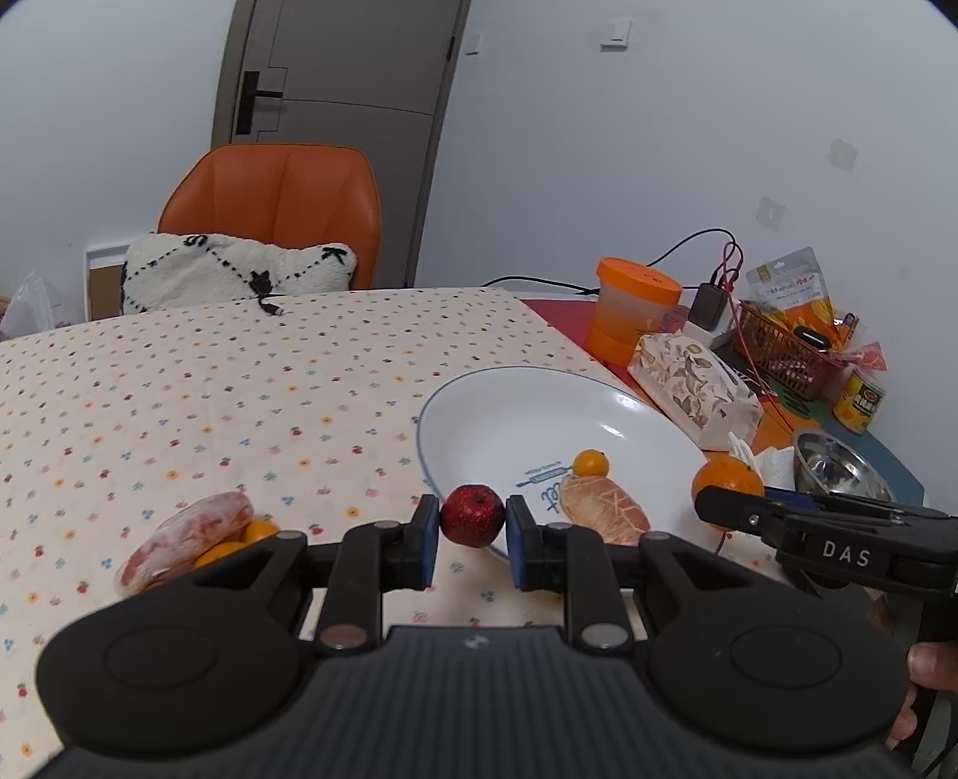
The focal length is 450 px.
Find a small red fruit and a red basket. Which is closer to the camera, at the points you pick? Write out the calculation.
Small red fruit: pixel (473, 512), depth ≈ 14.8 cm
Red basket: pixel (779, 355), depth ≈ 59.9 cm
Compare the depths: 14.8 < 59.9
Answer: small red fruit
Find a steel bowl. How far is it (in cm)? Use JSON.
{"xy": [826, 464], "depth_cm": 35.1}
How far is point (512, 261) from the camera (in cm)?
134.1
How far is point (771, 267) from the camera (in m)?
0.638
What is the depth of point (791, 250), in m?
0.640
